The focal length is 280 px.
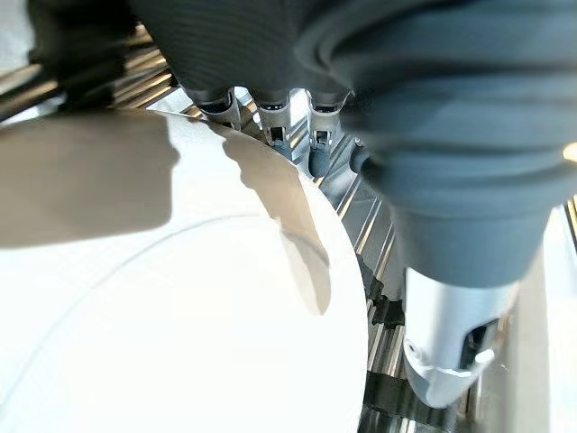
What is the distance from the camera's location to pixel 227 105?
0.110 m

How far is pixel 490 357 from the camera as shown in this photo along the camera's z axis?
7.8 centimetres

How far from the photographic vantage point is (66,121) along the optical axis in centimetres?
8.2

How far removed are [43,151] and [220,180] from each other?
0.046m

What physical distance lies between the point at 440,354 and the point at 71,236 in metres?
0.102

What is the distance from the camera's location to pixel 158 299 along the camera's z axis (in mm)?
80

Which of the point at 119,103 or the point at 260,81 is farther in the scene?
the point at 119,103

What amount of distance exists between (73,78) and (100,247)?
6.9 cm

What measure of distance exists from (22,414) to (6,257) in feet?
0.120

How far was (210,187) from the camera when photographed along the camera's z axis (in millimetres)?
90

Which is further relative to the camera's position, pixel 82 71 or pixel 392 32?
pixel 82 71

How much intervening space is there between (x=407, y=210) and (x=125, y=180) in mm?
74

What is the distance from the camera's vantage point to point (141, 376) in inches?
3.20

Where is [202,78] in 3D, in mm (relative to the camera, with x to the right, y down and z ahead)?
(-28, -47, 87)

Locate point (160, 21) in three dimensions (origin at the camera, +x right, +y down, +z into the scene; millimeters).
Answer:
(-33, -51, 68)

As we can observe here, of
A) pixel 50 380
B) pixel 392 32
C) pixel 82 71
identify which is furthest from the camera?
pixel 82 71

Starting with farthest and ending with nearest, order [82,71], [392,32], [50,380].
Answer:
[82,71], [50,380], [392,32]

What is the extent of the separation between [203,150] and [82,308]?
0.056m

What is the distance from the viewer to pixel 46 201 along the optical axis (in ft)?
0.224

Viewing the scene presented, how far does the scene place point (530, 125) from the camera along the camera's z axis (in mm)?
47

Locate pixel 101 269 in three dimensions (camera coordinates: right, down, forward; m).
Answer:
(-0.048, 0.009, 0.071)

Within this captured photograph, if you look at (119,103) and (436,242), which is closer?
(436,242)

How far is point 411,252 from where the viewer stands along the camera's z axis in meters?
0.069
